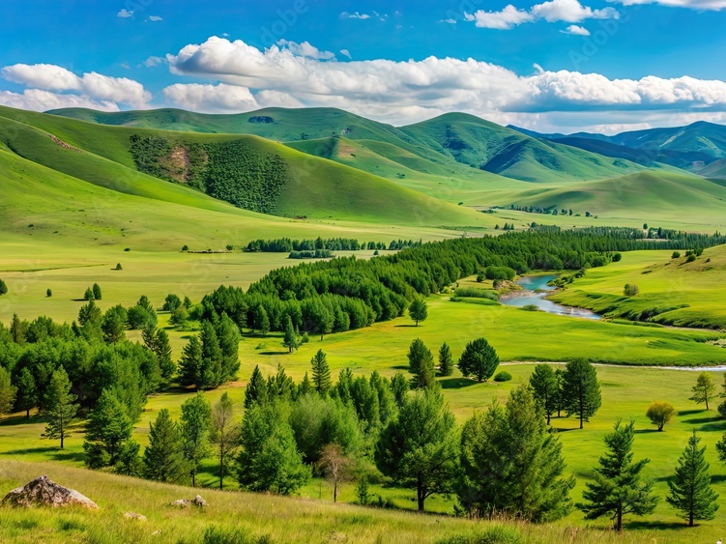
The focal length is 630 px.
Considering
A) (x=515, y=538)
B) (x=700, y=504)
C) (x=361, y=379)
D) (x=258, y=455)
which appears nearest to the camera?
(x=515, y=538)

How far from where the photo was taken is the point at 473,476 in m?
36.0

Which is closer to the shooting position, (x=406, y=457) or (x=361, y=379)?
(x=406, y=457)

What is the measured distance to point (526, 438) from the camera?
34679mm

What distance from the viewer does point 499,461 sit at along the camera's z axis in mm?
34865

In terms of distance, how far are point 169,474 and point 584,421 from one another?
49.0 m

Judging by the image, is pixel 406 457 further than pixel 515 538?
Yes

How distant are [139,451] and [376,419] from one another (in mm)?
23798

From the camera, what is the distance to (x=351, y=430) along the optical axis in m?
56.2

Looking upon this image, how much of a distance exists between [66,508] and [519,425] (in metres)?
23.2

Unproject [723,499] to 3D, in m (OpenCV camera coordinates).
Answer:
(27.74, 17.51, 47.00)

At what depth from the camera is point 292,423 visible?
194 feet

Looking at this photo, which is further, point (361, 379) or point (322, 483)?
point (361, 379)

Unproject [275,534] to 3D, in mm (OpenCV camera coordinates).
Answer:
(-2476, 7561, 18343)

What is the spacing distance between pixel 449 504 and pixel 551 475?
1478 cm

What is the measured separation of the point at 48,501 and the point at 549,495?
25.8 metres

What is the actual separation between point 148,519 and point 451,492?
1179 inches

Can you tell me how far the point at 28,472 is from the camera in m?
30.3

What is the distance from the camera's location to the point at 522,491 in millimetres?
34413

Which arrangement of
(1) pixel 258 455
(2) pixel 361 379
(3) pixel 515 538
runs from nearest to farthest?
(3) pixel 515 538 < (1) pixel 258 455 < (2) pixel 361 379

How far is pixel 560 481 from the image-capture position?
37.3 metres

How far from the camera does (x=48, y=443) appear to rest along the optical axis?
221 feet

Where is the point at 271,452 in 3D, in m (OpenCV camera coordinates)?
(-6.82, 13.57, 47.89)
